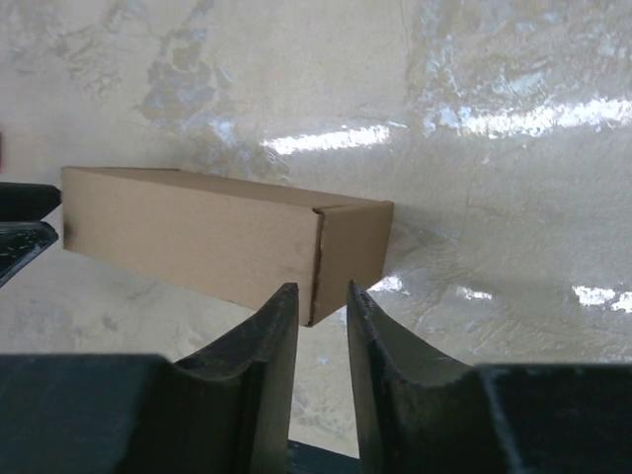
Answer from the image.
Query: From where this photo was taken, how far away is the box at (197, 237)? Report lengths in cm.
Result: 18.6 centimeters.
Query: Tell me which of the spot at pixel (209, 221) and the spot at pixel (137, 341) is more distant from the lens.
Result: The spot at pixel (137, 341).
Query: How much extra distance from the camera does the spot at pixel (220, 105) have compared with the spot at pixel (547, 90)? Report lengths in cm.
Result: 9.2 centimeters.
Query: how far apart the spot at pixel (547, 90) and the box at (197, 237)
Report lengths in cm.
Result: 18.7 centimeters.
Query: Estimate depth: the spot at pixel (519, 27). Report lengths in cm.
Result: 19.3 centimeters.
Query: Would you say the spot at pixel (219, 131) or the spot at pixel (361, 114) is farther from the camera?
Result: The spot at pixel (219, 131).
